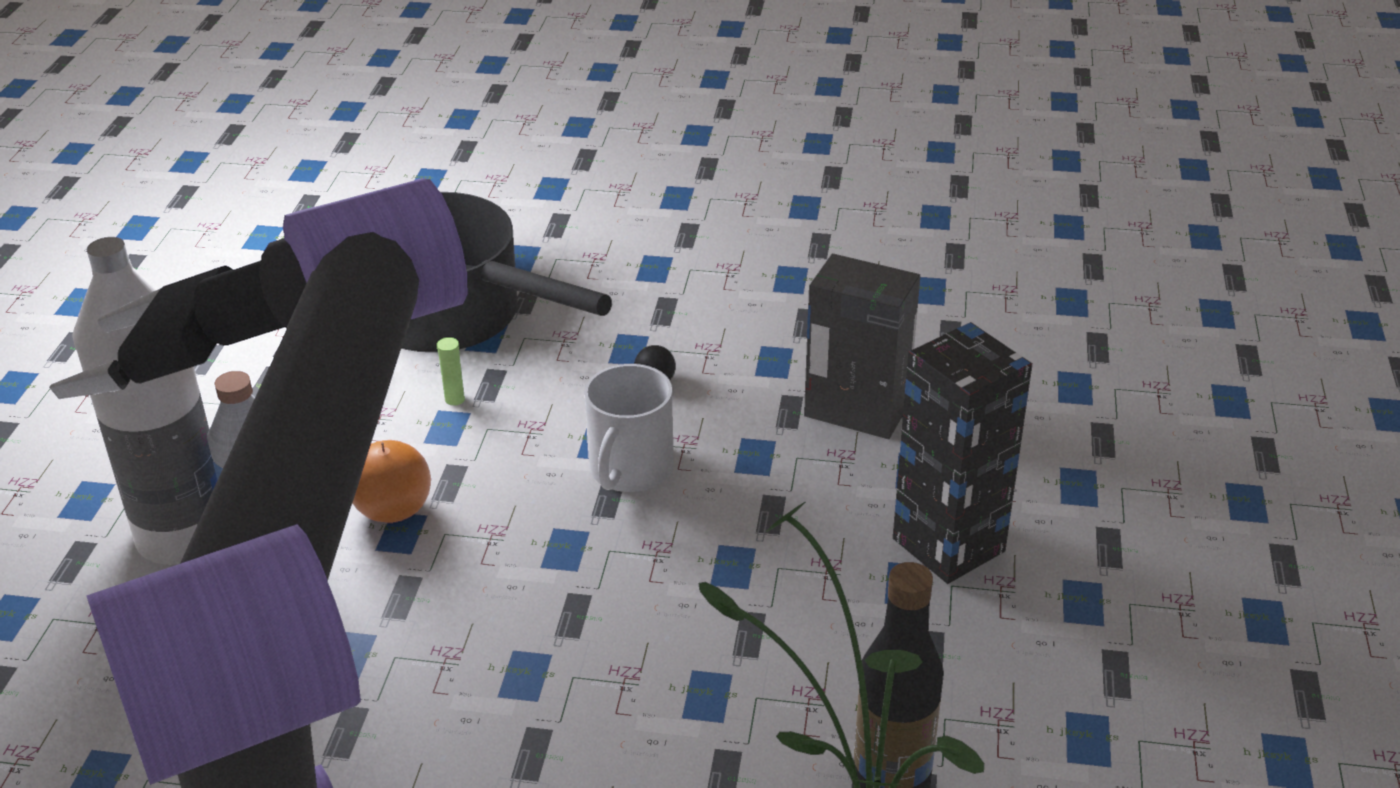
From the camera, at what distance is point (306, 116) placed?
7.012 ft

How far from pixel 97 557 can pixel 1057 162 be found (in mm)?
1202

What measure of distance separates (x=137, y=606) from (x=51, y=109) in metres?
1.628

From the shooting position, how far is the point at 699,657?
138.7cm

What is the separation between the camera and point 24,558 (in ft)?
4.888

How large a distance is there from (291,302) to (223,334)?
0.238 feet

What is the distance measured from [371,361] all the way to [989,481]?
635mm

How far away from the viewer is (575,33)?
2321mm

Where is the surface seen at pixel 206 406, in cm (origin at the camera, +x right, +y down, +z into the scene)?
(-49.8, 1.3, 166.2)

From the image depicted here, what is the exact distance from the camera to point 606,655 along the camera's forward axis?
1390 millimetres

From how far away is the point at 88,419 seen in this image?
5.403ft

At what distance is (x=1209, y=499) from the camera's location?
1.538 meters

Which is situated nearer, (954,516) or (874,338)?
(954,516)

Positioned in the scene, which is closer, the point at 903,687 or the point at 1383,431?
the point at 903,687

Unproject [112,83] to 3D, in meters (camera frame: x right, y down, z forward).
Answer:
(-0.789, -0.417, 2.214)

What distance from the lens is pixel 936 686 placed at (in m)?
1.174

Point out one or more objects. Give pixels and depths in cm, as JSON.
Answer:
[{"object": "mug", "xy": [633, 438], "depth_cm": 151.4}, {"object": "box", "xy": [959, 450], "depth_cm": 136.1}]
